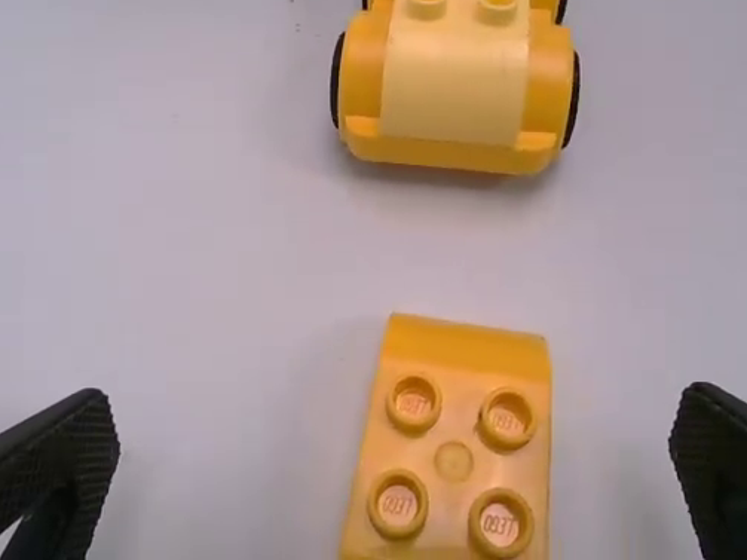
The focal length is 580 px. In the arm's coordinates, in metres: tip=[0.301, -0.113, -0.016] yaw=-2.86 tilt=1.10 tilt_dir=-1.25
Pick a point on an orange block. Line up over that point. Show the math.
Orange block: at (455, 461)
Where the gripper would land: (397, 426)
Error right in the picture ≈ 0.010 m
Error up in the picture ≈ -0.006 m
Picture right, in the arm's axes = (cos(yaw), sin(yaw)) = (cos(-2.86), sin(-2.86)) = (-0.961, -0.278)
Picture up, in the arm's axes = (-sin(yaw), cos(yaw)) = (0.278, -0.961)
Move = error right * picture right + error up * picture up = 0.010 * (-0.961, -0.278) + (-0.006) * (0.278, -0.961) = (-0.011, 0.003) m
Goal = tip + move = (0.301, -0.113) + (-0.011, 0.003) = (0.290, -0.110) m
Distance to move = sqrt((-0.011)^2 + 0.003^2) = 0.011 m
Lined up already (within 0.02 m)? 0.011 < 0.02, so yes
